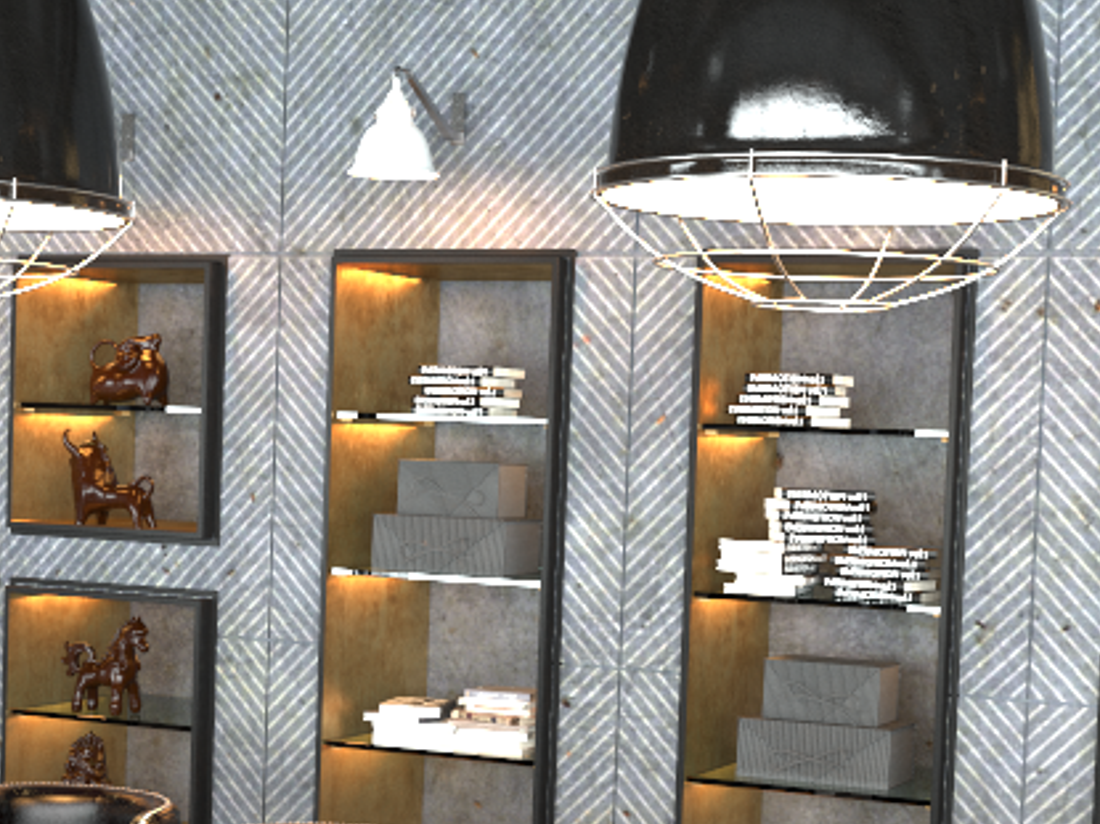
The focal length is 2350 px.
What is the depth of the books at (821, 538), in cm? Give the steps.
Endpoints: (783, 537), (869, 532)
True span ≈ 23.0 cm
Span in pixels = √((869 - 783)² + (537 - 532)²) = 86 px
Distance from the camera = focal length · true span / span in pixels = 2350 · 23.0 / 86 = 628.5 cm
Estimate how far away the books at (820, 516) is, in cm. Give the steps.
Endpoints: (768, 514), (869, 514)
True span ≈ 27.0 cm
Span in pixels = 869 - 768 = 101 px
Distance from the camera = focal length · true span / span in pixels = 2350 · 27.0 / 101 = 628.2 cm
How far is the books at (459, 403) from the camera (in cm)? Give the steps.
Endpoints: (412, 402), (519, 406)
True span ≈ 30.5 cm
Span in pixels = √((519 - 412)² + (406 - 402)²) = 107 px
Distance from the camera = focal length · true span / span in pixels = 2350 · 30.5 / 107 = 669.9 cm
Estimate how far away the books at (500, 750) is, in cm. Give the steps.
Endpoints: (447, 750), (533, 751)
True span ≈ 24.2 cm
Span in pixels = √((533 - 447)² + (751 - 750)²) = 86 px
Distance from the camera = focal length · true span / span in pixels = 2350 · 24.2 / 86 = 661.3 cm
